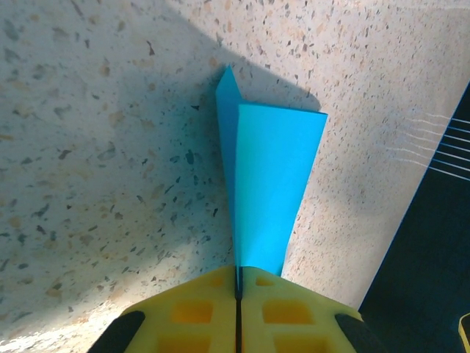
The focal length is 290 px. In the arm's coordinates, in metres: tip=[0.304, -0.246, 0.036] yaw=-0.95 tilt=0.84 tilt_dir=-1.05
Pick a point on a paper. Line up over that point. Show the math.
Paper: pixel (269, 143)
Spot straight below the gripper: (188, 242)
Offset right in the picture ≈ 0.039 m
Offset up in the picture ≈ 0.030 m
Picture right, in the arm's axes = (cos(yaw), sin(yaw)) = (cos(-0.95), sin(-0.95)) = (0.582, -0.813)
Picture up, in the arm's axes = (-sin(yaw), cos(yaw)) = (0.813, 0.582)
Move = offset right × picture right + offset up × picture up = 0.039 × (0.582, -0.813) + 0.030 × (0.813, 0.582) = (0.047, -0.014) m
New position = tip + move = (0.304, -0.246) + (0.047, -0.014) = (0.351, -0.260) m
Distance to move = √(0.047² + (-0.014)²) = 0.049 m
Lined up already (within 0.02 m)? 0.049 ≥ 0.02, so no
